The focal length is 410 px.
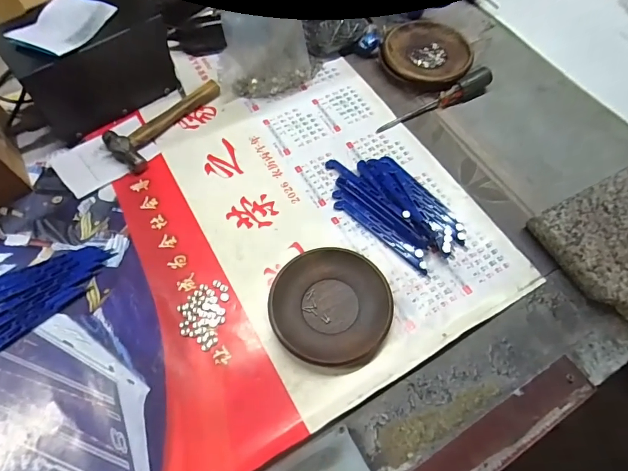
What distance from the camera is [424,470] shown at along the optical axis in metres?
0.330

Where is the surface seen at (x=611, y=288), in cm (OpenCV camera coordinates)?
(28.4, 5.1, 38.8)

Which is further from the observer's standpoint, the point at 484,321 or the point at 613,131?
the point at 613,131

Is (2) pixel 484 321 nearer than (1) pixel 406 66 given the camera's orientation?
Yes

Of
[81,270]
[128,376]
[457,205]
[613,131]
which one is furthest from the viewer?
[613,131]

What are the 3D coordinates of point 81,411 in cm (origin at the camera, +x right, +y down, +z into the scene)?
(-20.3, 15.4, 35.4)

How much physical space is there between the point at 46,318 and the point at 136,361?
4.08 inches

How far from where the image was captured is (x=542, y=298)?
0.407 meters

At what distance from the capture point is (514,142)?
1.683 feet

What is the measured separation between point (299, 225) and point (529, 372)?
0.869 ft

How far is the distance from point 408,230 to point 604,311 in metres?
0.206

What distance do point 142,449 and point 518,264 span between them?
39.4cm

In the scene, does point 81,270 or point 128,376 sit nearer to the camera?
point 128,376

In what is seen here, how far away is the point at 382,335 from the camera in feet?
1.217

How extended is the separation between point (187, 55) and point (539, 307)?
53.8 cm

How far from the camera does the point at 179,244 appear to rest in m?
0.432

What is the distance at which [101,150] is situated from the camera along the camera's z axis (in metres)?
0.485

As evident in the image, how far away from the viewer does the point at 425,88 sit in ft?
1.782

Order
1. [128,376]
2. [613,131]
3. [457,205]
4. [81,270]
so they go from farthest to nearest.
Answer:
[613,131] > [457,205] > [81,270] > [128,376]

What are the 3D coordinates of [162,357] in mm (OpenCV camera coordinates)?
(-140, 113, 375)

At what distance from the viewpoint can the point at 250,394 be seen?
36.2 centimetres

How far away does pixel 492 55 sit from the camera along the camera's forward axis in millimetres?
577

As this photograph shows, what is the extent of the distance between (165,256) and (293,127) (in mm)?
219
